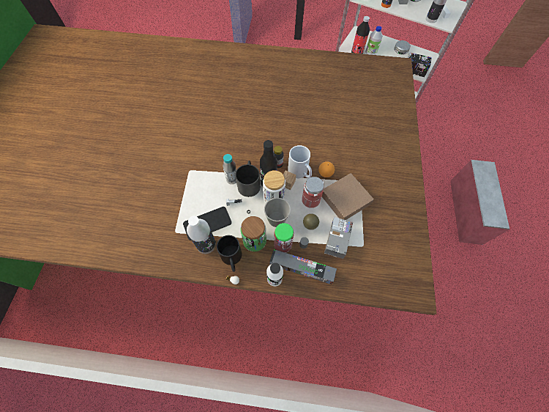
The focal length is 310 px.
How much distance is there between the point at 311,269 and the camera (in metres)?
0.990

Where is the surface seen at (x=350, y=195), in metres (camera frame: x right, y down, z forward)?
(0.275, -0.038, 1.113)

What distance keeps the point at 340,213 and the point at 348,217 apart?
1.35 inches

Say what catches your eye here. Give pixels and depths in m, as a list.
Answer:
- box [338,237]: 1.032 m
- block [289,179]: 1.135 m
- jar [253,233]: 0.951 m

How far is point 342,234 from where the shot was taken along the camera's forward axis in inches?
40.82

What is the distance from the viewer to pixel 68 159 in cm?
122.0

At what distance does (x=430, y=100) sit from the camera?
2463 millimetres

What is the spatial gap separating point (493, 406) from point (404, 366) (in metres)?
0.447

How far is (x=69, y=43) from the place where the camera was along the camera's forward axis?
60.31 inches

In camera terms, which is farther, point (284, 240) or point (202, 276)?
point (202, 276)

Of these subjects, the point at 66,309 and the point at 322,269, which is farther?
the point at 66,309

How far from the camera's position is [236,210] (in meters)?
1.125

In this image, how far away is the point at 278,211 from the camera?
1.118m

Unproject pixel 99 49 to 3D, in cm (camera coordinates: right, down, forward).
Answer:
(-85.0, -76.1, 151.4)

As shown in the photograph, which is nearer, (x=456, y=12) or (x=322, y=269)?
(x=322, y=269)

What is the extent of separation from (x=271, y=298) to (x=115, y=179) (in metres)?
1.037

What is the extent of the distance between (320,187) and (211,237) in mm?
393

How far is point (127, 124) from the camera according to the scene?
1.302 m
